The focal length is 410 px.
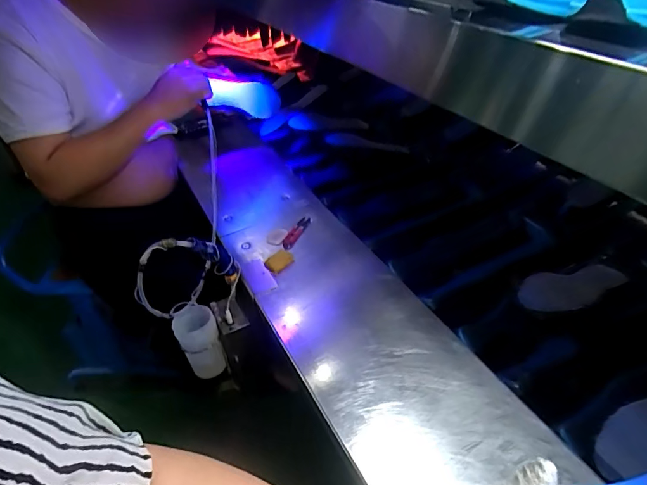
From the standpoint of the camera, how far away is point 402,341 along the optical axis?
2.084 feet

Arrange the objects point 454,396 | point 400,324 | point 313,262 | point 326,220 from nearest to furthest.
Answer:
point 454,396 < point 400,324 < point 313,262 < point 326,220

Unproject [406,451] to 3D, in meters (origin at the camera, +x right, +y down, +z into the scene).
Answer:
(0.103, 0.260, 0.515)

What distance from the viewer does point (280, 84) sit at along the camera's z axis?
1552 mm

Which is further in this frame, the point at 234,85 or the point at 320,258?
the point at 234,85

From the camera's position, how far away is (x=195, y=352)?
744 millimetres

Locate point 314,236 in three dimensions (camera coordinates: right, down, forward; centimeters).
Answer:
(-1.8, -1.2, 85.1)

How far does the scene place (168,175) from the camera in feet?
3.533

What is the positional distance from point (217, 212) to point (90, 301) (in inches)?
19.39

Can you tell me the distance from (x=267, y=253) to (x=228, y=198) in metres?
0.217

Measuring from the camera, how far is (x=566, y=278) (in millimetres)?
671

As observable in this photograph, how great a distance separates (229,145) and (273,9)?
531 mm

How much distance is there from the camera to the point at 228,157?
3.410 ft

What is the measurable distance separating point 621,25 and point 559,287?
41.4cm

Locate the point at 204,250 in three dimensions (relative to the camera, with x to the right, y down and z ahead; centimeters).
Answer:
(-19.3, 1.3, 67.5)

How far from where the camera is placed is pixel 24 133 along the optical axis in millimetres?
768

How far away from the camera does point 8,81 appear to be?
29.09 inches

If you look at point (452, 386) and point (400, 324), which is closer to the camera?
point (452, 386)

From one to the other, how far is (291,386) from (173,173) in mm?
726

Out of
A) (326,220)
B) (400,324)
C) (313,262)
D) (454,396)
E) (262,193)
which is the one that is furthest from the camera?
(262,193)

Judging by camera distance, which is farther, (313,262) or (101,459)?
(313,262)

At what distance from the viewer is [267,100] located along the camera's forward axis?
3.519ft

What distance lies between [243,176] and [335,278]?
1.357 feet
